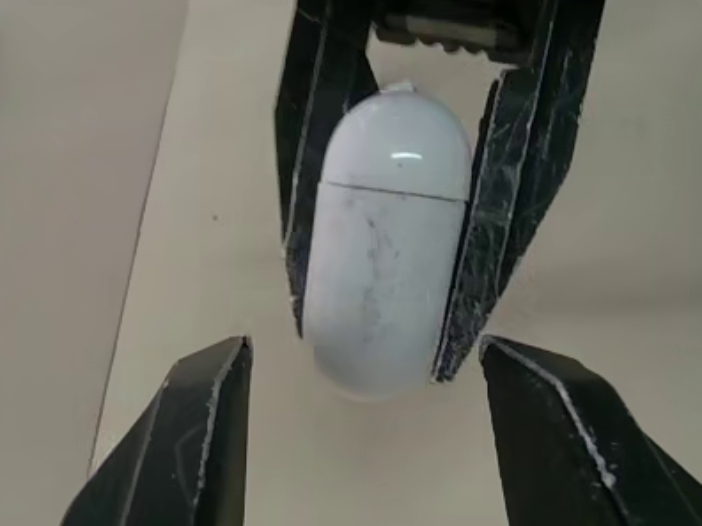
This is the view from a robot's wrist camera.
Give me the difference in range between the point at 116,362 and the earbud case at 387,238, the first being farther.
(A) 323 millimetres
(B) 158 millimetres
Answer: B
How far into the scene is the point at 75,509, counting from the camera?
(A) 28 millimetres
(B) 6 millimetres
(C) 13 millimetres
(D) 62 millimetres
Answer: D
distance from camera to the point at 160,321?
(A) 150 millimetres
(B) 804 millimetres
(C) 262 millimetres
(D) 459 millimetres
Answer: C
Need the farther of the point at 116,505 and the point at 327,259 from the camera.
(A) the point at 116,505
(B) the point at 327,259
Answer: B
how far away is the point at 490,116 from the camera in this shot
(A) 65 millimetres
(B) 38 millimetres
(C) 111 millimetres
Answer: C
